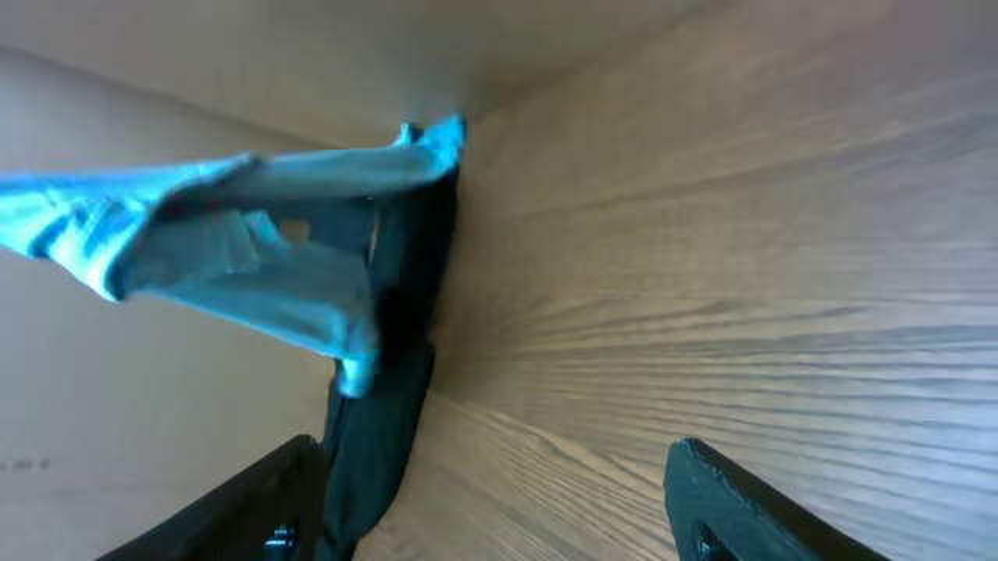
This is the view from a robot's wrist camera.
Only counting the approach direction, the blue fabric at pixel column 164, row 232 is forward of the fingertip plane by 247mm.
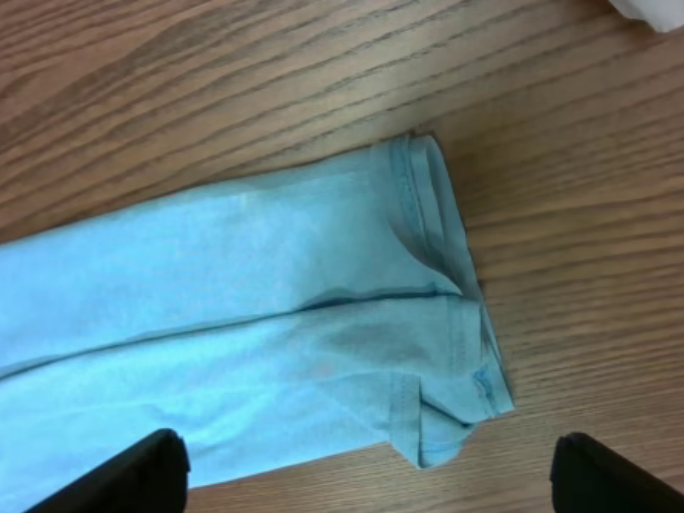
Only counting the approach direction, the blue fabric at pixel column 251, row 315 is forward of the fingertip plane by 163mm.
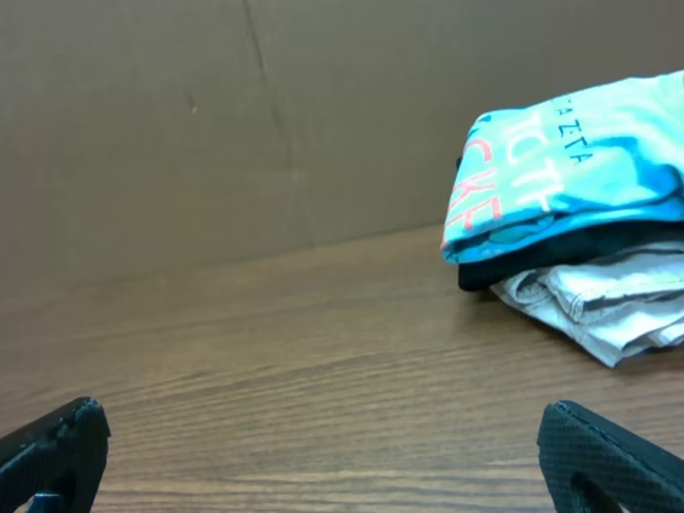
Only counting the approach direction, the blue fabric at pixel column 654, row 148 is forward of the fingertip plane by 237mm.
